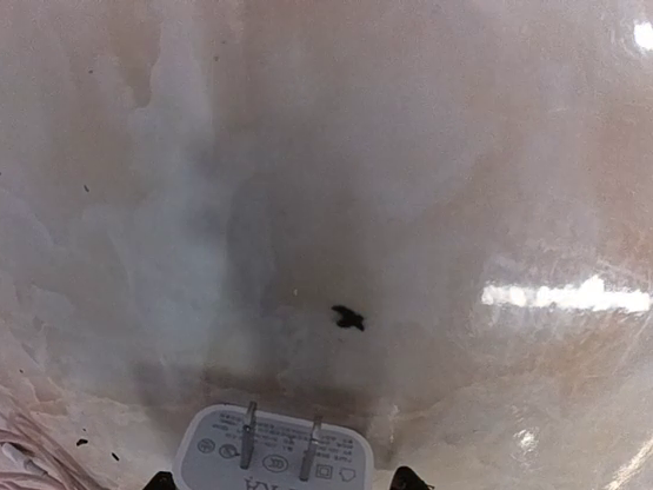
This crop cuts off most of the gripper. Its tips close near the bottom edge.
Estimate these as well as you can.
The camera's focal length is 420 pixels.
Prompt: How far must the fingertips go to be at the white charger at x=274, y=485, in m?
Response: Roughly 0.020 meters

